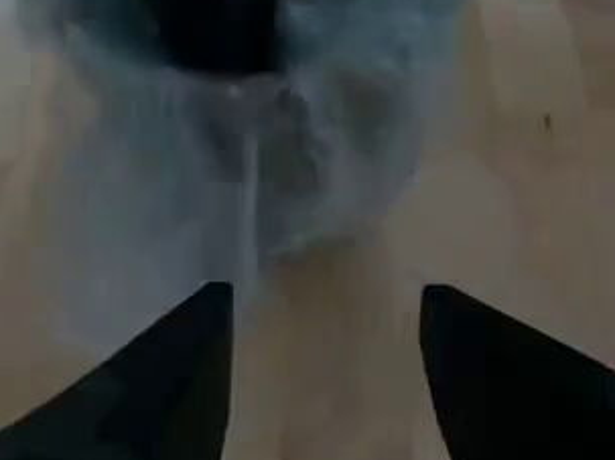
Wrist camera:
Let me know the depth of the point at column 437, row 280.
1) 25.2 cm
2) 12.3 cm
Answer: 1
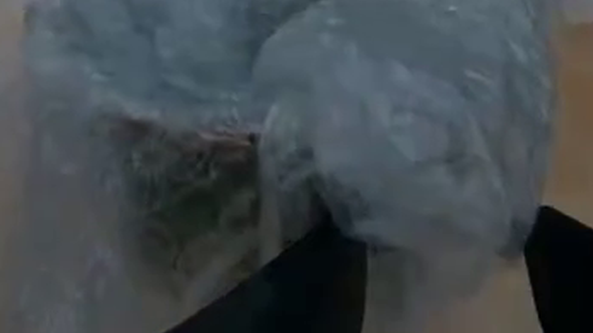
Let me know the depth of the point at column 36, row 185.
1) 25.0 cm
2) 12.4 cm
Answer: 1
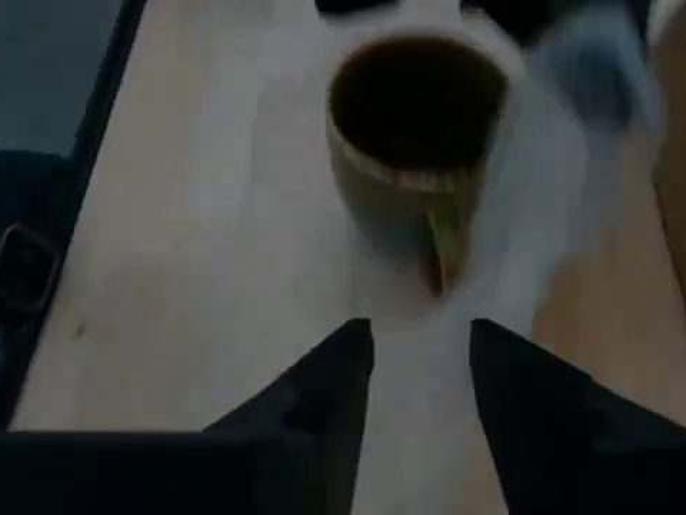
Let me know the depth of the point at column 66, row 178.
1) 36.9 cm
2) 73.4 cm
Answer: 1
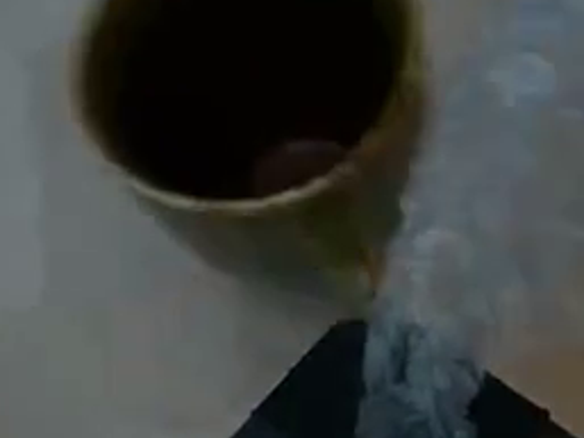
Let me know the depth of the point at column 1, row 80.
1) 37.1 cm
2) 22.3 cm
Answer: 1
